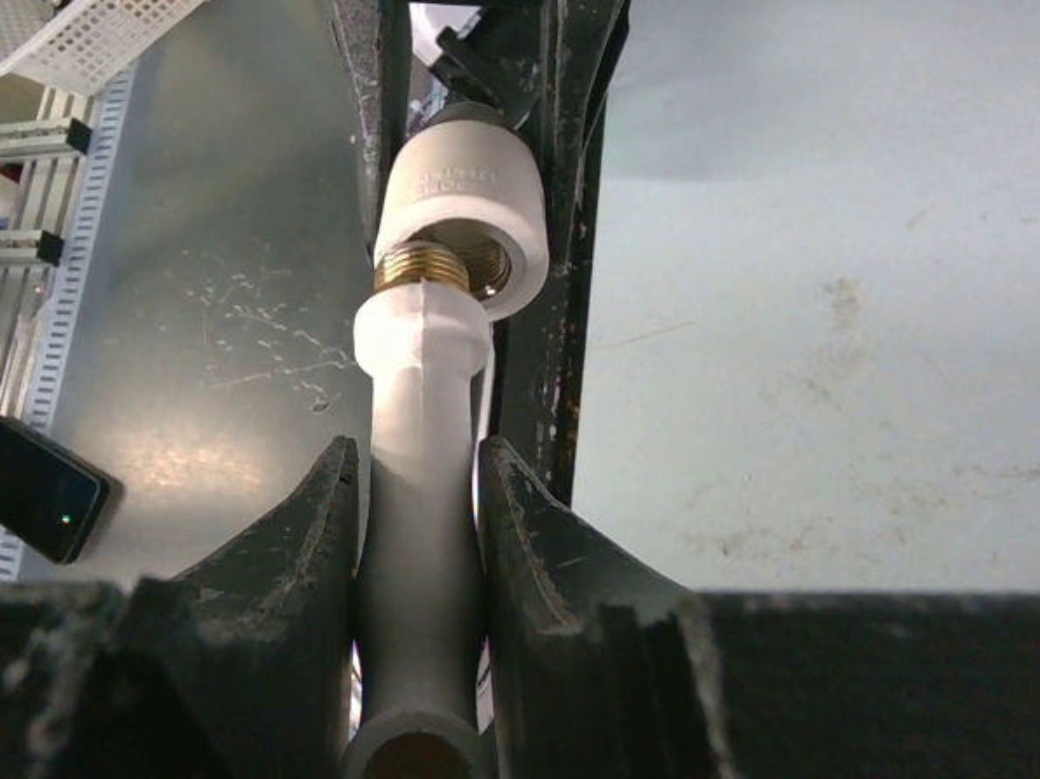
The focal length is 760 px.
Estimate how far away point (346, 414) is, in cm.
58.8
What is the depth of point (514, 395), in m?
0.548
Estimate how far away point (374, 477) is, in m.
0.128
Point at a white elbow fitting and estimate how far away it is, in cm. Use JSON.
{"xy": [464, 198], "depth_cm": 14.9}
